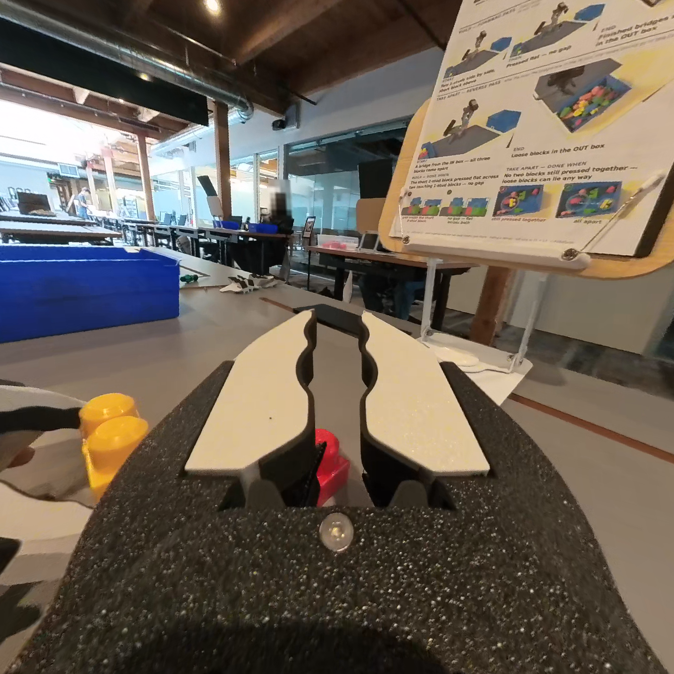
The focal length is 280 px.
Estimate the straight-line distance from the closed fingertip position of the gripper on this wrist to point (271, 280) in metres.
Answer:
0.728

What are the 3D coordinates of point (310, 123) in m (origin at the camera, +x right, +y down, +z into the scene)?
(-0.461, -3.775, 4.990)

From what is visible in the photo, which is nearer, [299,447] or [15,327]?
[299,447]

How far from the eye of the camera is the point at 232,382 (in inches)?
3.36

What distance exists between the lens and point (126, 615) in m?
0.040

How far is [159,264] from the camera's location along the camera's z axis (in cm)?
45.5

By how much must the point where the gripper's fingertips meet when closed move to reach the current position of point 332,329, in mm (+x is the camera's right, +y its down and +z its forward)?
(-8, -5, 380)

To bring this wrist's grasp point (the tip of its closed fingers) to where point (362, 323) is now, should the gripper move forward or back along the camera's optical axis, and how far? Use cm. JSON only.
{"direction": "back", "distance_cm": 2.7}

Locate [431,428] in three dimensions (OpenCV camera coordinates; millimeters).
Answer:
(24, 23, 71)

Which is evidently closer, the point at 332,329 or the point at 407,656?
the point at 407,656

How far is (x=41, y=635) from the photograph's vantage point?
4.1cm

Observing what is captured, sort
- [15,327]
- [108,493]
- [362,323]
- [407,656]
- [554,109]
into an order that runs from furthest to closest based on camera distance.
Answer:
[15,327] > [554,109] > [362,323] > [108,493] > [407,656]

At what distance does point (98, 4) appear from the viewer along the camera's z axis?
3.228 m

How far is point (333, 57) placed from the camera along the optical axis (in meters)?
4.232

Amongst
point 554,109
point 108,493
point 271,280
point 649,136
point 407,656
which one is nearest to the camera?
point 407,656

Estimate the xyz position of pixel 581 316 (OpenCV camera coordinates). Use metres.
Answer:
(2.575, -0.212, 2.974)

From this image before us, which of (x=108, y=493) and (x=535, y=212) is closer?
(x=108, y=493)

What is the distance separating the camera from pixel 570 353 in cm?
261.2

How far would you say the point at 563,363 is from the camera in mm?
2340

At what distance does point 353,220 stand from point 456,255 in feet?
16.058

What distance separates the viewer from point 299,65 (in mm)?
4600

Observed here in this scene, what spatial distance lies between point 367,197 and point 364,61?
134.78 inches

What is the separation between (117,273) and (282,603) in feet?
1.678

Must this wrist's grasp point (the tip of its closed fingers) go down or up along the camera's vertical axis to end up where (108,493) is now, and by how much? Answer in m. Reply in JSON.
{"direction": "down", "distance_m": 0.042}

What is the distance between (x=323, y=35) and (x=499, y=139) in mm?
5244

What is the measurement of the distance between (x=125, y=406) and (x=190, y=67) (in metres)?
5.677

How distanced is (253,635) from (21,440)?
22.7cm
